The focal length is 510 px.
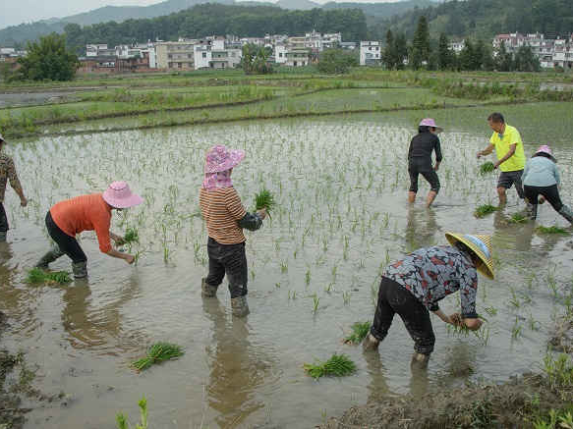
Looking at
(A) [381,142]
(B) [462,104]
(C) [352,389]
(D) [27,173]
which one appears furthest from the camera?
(B) [462,104]

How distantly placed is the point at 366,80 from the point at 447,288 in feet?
110

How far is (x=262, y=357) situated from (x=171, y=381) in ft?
2.29

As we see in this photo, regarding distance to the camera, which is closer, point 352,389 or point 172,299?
point 352,389

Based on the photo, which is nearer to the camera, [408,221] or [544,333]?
[544,333]

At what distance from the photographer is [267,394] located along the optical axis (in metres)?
3.44

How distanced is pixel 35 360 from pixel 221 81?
3400 centimetres

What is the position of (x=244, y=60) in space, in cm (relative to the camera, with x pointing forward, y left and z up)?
(4715, 390, 1422)

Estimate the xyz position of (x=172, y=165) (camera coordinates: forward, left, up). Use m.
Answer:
(10.08, 2.25, 0.97)

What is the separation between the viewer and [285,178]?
9.14 m

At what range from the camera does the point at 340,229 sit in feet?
21.9

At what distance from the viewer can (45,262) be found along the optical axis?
541 centimetres

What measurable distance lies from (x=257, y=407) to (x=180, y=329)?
49.1 inches

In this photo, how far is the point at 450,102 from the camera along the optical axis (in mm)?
20772

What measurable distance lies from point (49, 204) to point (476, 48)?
3878 centimetres

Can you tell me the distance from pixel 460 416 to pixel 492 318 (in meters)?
1.62

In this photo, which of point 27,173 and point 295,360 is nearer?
point 295,360

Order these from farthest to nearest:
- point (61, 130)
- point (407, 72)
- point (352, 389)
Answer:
point (407, 72)
point (61, 130)
point (352, 389)

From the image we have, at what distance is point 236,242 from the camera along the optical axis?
14.0 ft

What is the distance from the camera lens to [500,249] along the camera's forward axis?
5983 millimetres

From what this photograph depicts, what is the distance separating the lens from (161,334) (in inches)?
166

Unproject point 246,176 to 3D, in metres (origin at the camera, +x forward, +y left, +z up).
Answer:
(9.25, 0.73, 0.69)

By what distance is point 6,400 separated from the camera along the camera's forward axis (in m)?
3.27
